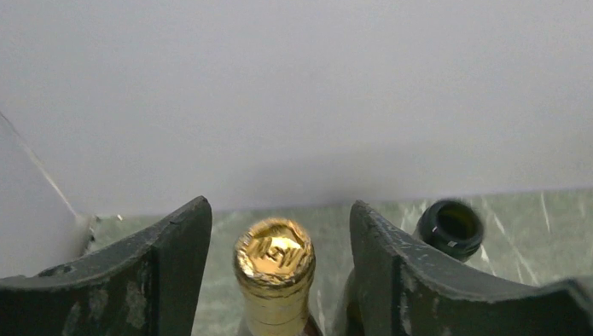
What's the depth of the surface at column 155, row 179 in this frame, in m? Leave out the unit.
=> 0.452
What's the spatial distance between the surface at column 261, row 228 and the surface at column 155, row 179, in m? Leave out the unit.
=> 0.359
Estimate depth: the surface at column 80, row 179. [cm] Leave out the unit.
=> 44.2
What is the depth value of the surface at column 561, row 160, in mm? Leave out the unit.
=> 489
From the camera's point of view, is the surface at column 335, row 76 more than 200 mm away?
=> Yep.
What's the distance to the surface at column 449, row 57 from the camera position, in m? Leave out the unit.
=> 0.350
